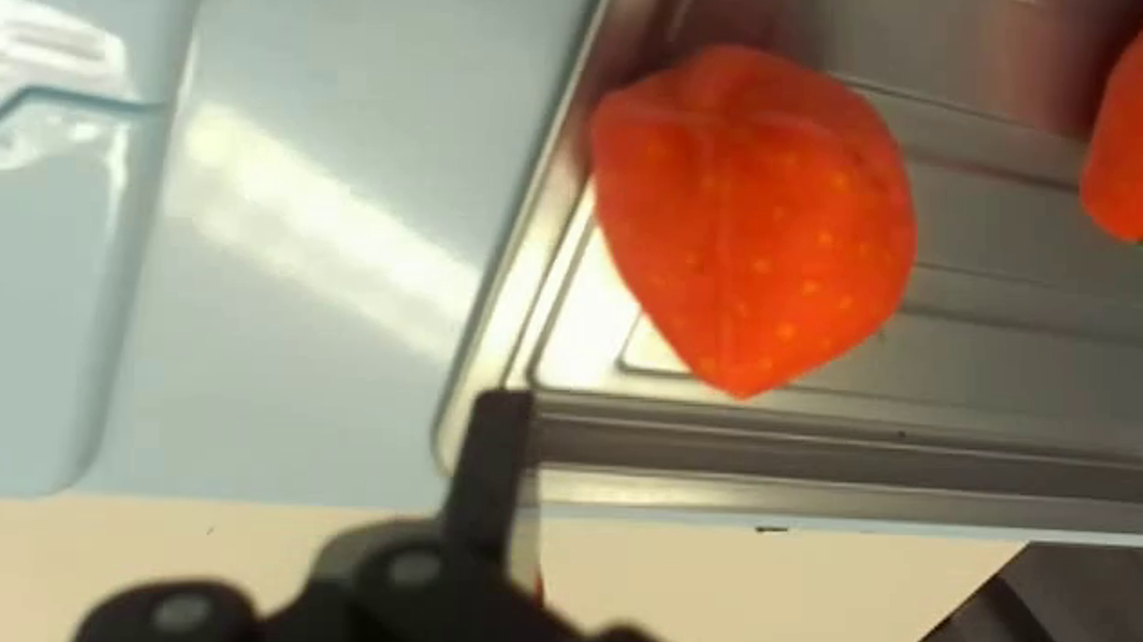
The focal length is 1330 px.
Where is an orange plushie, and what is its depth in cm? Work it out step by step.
Position in the image: (752, 184)
Edge pixels: (684, 62), (832, 357)
Span in pixels = sqrt((832 - 684)**2 + (357 - 62)**2) = 330 px
Real span ~ 5.2 cm
Distance = focal length * real span / span in pixels = 1330 * 5.2 / 330 = 21.0 cm
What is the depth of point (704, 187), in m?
0.200
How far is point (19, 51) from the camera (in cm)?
18.1
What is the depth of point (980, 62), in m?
0.250
